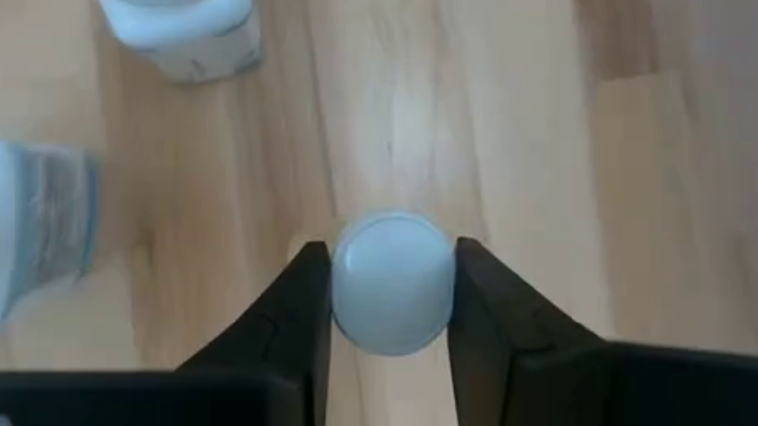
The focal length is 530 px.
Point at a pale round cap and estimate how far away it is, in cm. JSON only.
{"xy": [394, 276], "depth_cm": 9.7}
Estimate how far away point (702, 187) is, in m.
0.201
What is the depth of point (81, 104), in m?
0.189
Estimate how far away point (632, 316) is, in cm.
19.9
